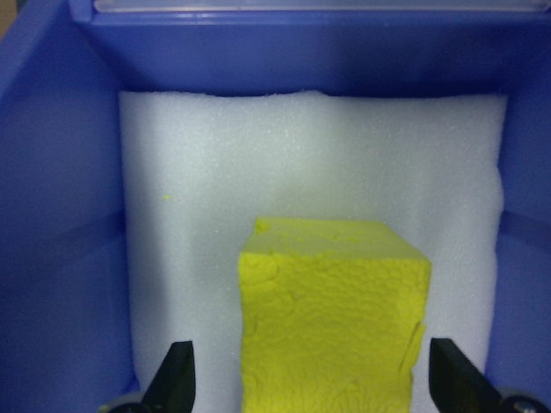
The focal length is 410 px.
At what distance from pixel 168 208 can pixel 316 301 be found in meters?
0.09

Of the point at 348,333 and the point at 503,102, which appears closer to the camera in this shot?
the point at 348,333

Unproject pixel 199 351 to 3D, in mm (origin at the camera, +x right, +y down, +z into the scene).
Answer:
(-38, 74, 206)

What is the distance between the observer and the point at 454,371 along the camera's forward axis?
12.0 cm

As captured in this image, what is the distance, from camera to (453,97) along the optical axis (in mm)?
185

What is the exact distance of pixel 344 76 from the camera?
0.578ft

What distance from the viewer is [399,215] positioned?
193 millimetres

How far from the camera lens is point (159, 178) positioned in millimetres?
194

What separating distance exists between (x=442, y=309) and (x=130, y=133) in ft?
0.57

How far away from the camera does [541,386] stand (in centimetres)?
16.4

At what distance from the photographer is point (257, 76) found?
0.18m

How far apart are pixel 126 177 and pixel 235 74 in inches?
2.80

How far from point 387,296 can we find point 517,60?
0.11 meters

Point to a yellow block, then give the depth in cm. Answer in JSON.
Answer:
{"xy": [332, 321], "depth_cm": 13.9}

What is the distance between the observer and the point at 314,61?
0.17m

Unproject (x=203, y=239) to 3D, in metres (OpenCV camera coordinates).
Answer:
(-0.035, 0.016, 0.198)
